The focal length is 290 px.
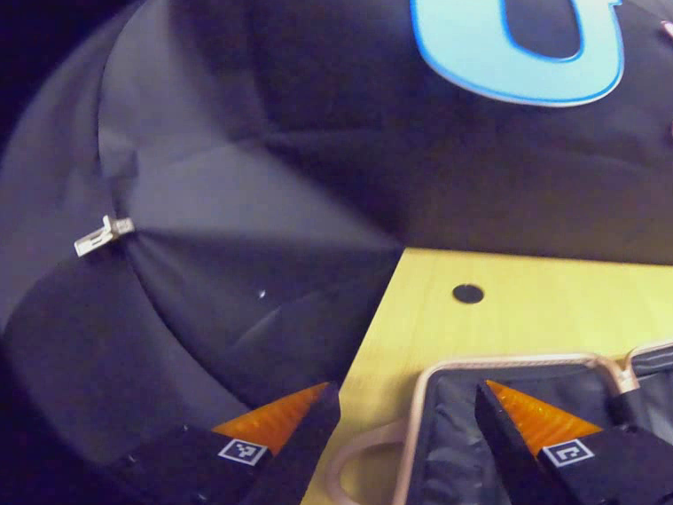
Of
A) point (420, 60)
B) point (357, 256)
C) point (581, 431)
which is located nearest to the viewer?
point (581, 431)

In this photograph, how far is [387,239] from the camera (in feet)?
1.601

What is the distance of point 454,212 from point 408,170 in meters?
0.105

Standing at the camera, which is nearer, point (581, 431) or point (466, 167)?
point (581, 431)

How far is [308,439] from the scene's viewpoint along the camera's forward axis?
9.7 centimetres

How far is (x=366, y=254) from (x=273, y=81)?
36.1cm

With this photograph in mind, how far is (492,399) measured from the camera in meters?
0.099

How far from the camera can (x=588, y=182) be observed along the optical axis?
0.276 m

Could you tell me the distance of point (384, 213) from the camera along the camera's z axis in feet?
1.467

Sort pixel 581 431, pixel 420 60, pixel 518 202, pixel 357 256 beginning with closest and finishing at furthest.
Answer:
1. pixel 581 431
2. pixel 420 60
3. pixel 518 202
4. pixel 357 256

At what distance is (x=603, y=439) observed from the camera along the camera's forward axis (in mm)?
41

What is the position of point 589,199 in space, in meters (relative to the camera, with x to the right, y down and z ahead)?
(0.369, -0.097, 0.292)

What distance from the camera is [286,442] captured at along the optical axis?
3.35 inches

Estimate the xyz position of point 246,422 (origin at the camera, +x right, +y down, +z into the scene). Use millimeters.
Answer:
(-45, 81, 99)

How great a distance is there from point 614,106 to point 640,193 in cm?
18.2

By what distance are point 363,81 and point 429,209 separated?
237 millimetres

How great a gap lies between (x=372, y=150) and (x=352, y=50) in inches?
6.40

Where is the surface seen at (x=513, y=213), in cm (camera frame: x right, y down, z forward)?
(26.2, -7.0, 36.2)

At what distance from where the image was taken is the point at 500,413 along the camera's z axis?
87 mm

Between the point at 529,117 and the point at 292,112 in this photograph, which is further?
the point at 292,112

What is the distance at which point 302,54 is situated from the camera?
283 mm

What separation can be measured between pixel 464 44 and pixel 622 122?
9.46 inches

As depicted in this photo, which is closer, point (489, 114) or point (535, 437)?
point (535, 437)
